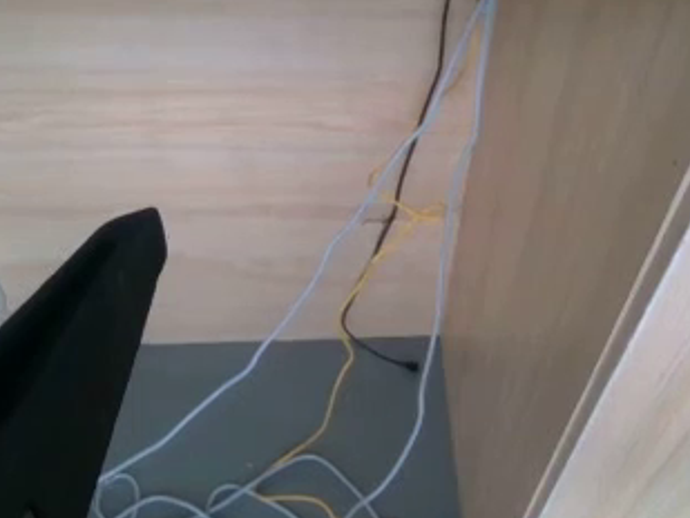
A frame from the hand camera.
1. I want to know how far the spot at (684, 83) is from the camera. In cm, please.
39.2 cm
2. What's the camera's distance to the spot at (190, 83)? In cm, please.
94.1 cm
3. How much distance separates the camera from the spot at (146, 195)? In cm, please.
108.2 cm
4. In terms of depth, which comes first from the camera: the spot at (434, 360) or the spot at (659, 347)?
The spot at (659, 347)
5. Find the distance between the spot at (190, 83) and the spot at (197, 396). In cm, please.
56.2 cm
6. Say the depth of the spot at (197, 396). In cm, please.
127.3 cm
7. What's the camera's distance to the spot at (52, 222)? In cm, please.
112.0 cm
8. How long would a straight line from the spot at (659, 347) to the spot at (684, 83) be? In cm, please.
17.0 cm
